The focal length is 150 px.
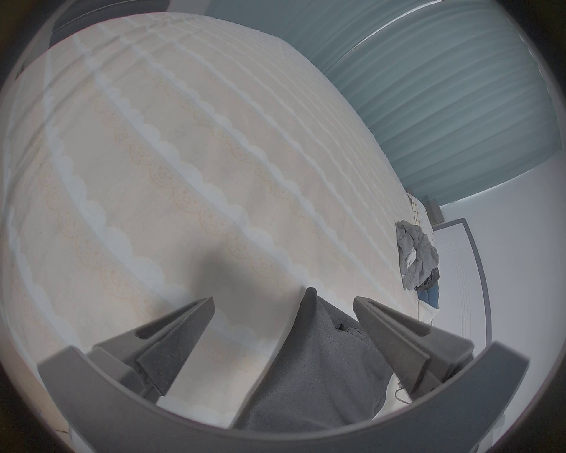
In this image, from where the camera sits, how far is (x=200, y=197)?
11.3 centimetres

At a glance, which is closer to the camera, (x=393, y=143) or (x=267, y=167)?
(x=267, y=167)

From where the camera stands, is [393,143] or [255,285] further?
[393,143]

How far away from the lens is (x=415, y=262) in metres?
0.375

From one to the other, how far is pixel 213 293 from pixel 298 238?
0.327 feet

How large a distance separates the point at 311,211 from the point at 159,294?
0.173 metres

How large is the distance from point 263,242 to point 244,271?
0.102 ft

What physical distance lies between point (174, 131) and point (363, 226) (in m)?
0.321

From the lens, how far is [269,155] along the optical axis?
6.78 inches

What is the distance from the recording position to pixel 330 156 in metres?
0.272

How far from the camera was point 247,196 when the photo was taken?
140 mm

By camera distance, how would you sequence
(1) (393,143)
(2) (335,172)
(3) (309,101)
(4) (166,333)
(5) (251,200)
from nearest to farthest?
(4) (166,333) < (5) (251,200) < (2) (335,172) < (3) (309,101) < (1) (393,143)

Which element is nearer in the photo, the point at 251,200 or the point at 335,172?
the point at 251,200

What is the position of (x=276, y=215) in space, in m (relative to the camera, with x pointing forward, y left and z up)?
(0.154, 0.006, 0.011)

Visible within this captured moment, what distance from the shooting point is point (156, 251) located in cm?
8.5

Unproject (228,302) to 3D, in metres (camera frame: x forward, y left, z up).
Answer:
(0.105, 0.041, -0.057)

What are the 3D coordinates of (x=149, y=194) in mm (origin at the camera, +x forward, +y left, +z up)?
(90, 98, 24)

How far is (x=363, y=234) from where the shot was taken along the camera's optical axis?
26.7 centimetres

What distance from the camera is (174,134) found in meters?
0.109

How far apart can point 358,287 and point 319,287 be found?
0.094m

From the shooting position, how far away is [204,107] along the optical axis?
13.4cm

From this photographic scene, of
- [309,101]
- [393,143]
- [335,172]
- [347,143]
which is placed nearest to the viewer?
[335,172]

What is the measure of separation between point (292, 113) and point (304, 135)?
0.056m
